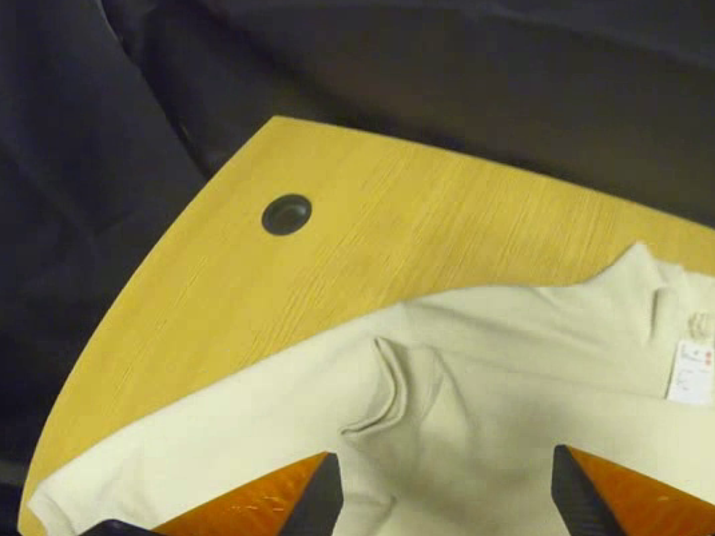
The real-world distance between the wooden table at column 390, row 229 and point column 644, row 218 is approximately 253mm.
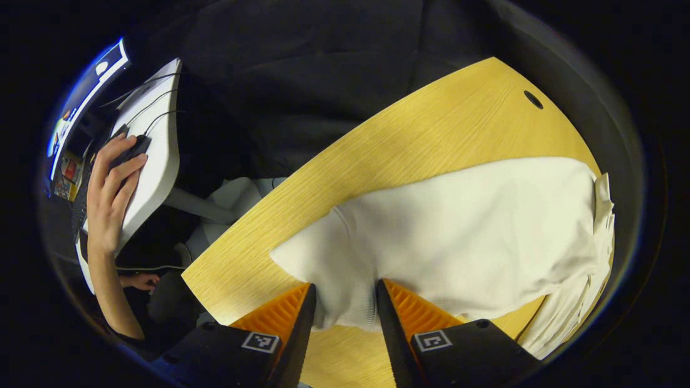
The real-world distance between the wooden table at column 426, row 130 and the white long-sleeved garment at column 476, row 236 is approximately 133mm.
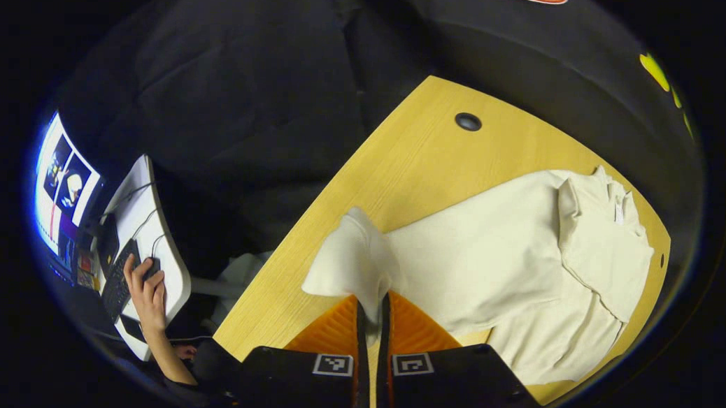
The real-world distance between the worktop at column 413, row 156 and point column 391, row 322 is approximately 309mm.
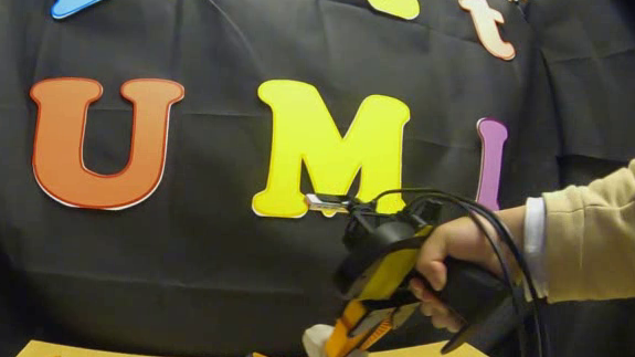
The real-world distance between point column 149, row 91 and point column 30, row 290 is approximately 527mm.
